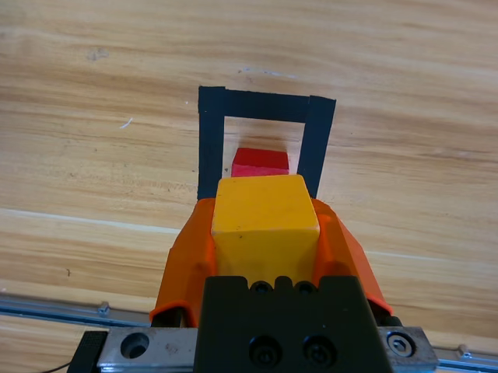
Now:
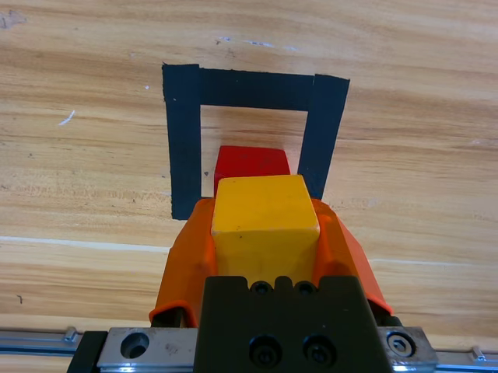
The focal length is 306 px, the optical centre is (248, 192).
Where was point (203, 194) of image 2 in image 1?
hidden
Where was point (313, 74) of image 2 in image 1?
[308, 96]
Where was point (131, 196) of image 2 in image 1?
[166, 186]
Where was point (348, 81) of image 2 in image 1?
[334, 101]
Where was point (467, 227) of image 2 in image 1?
[440, 224]
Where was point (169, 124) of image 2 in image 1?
[200, 130]
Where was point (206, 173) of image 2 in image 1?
[226, 169]
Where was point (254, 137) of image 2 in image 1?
[263, 141]
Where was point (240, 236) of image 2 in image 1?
moved
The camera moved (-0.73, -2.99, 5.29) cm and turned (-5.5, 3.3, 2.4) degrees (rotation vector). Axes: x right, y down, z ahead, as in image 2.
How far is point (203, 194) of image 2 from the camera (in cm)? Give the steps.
Same point in image 1: hidden, so can't triangulate
Depth by eye: about 20.6 cm
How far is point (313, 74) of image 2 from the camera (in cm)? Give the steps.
Same point in image 1: (308, 96)
Lens distortion: small
With the camera's turn undone = (308, 96) rotated by (5.5, -3.3, -2.4) degrees = (287, 62)
Disparity in x = 287 - 313 = -26 px
Pixels from centre = 287 - 248 = 39 px
Depth = (focal length * move right - pixels from centre * move ahead) / disparity = (306 * (-0.73) - 39 * 5.29) / (-26) = (-223.38 - 206.31) / (-26) = -429.69 / (-26) = 16.5 cm
